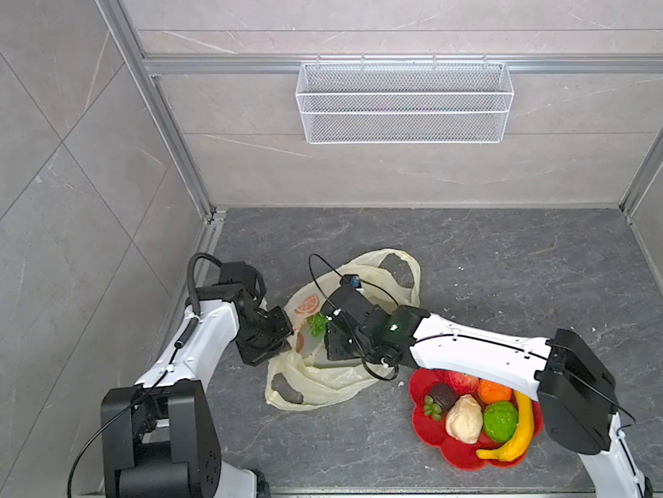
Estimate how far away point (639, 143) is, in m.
1.101
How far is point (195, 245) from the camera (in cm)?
121.5
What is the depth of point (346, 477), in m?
0.801
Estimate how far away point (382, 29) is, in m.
0.888
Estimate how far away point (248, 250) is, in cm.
113.6
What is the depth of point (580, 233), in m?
1.176
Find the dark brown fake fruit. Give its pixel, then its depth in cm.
(445, 394), 84.0 cm
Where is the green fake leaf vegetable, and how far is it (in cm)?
(500, 417), 80.5 cm
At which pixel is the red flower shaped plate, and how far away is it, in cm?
(435, 434), 83.5 cm
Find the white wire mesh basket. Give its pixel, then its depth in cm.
(333, 109), 95.2 cm
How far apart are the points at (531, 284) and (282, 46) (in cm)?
77.1
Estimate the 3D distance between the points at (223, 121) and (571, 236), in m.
0.926
